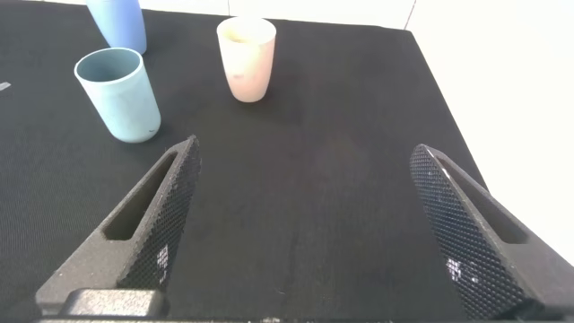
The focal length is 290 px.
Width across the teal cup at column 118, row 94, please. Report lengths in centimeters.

I'd estimate 7.1 centimeters.

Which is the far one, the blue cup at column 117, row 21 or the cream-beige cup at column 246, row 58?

The blue cup is deeper.

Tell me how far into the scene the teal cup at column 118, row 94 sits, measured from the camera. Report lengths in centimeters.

Around 31.9 centimeters.

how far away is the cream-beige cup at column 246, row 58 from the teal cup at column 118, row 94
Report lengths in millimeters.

About 160 millimeters.

